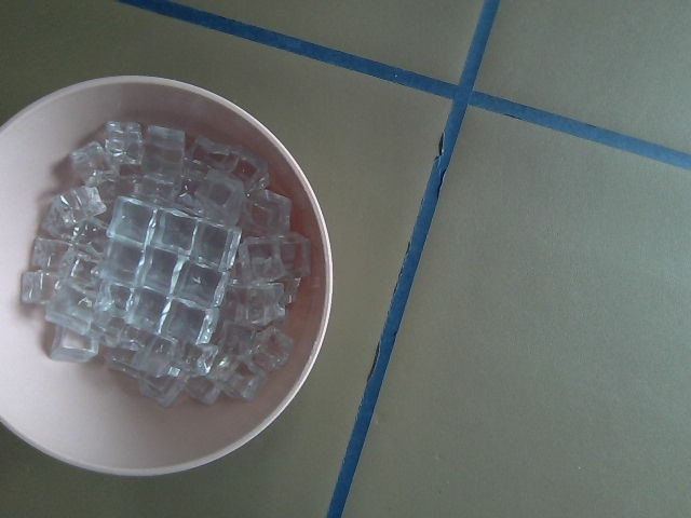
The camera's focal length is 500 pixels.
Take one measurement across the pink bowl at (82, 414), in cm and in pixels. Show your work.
Physical span ~ 19.9 cm
Opposite edges: (166, 80), (166, 472)
Span in the image = 472 - 80 = 392 px
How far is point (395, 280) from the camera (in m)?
0.341
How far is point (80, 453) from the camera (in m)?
0.264
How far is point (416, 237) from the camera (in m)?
0.340
